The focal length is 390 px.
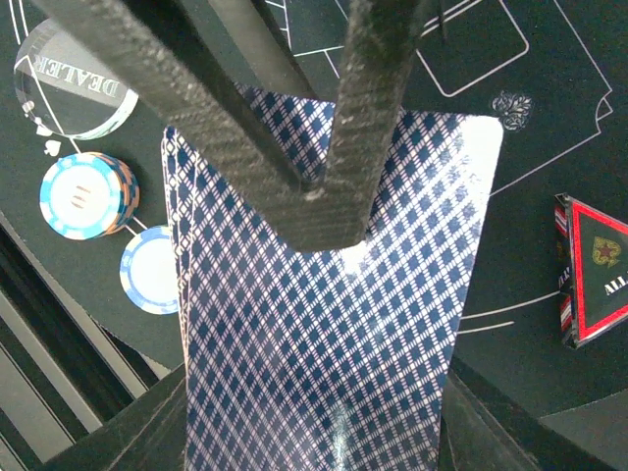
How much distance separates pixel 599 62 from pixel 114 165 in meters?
0.230

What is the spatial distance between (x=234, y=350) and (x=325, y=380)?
20 millimetres

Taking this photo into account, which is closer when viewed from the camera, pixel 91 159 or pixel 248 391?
pixel 248 391

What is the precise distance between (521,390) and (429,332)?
136 mm

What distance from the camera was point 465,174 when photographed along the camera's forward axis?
2.77 inches

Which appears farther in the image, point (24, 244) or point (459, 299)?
point (24, 244)

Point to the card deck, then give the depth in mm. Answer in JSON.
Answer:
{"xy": [324, 324], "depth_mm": 79}

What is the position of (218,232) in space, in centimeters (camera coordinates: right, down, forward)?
(-1.7, -0.1, 7.3)

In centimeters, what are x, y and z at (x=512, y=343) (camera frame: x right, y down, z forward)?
(9.5, 5.0, 17.8)

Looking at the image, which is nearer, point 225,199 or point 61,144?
point 225,199

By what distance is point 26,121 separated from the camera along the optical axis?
0.195m

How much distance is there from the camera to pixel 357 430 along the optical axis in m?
0.083

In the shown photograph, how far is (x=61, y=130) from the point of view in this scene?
0.189m

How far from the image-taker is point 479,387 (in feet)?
0.230

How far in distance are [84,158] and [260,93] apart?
14.2 cm

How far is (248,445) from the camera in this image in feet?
0.266

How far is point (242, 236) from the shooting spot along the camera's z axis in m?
0.074

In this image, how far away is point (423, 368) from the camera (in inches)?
3.07
